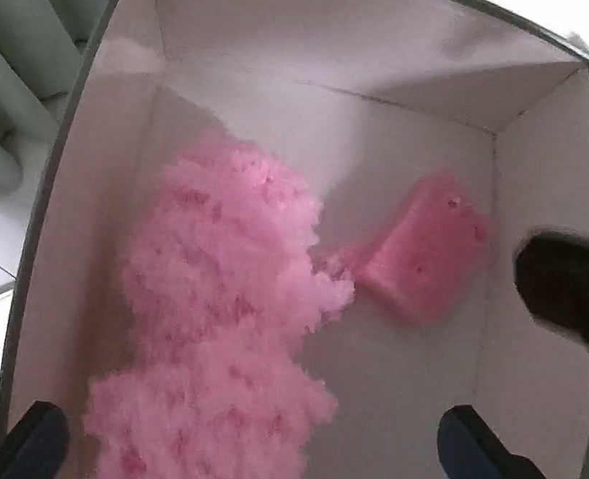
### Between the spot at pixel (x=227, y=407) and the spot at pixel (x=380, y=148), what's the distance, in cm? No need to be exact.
About 16cm

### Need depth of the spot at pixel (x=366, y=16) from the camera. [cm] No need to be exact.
About 18cm

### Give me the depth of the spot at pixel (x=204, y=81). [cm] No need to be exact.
About 23cm

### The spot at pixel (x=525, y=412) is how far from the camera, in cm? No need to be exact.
About 17cm

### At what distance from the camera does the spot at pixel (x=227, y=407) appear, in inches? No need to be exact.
About 5in

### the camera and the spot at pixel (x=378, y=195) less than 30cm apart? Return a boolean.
True

